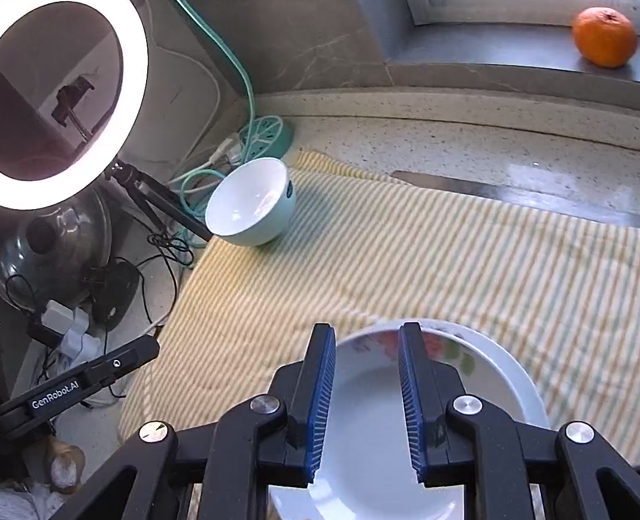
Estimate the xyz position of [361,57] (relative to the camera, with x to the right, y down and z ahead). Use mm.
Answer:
(49, -270, 440)

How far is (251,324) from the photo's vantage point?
383mm

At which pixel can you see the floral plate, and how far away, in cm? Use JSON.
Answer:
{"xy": [370, 493], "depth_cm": 22.7}

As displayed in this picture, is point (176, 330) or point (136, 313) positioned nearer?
point (176, 330)

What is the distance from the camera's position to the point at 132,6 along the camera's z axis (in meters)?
0.29

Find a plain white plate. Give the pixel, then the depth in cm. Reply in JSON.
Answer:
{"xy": [525, 392], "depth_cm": 19.4}

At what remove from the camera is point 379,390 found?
25.2 cm

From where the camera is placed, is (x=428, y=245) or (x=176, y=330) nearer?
(x=428, y=245)

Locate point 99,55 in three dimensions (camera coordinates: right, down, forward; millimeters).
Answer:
(-318, -272, 389)

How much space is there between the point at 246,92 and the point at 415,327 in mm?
668

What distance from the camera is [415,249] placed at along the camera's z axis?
0.34 meters

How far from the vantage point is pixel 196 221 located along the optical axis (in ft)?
1.63

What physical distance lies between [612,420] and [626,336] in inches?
2.58

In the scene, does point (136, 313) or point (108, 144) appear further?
point (136, 313)

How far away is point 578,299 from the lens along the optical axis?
0.24 metres

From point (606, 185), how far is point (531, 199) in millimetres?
90

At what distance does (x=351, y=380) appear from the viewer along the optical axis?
0.26 m

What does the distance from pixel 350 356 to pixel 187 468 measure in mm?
196

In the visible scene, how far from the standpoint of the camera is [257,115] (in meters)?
0.68

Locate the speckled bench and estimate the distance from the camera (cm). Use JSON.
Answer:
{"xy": [424, 122], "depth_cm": 46.4}

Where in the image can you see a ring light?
[46, 89]
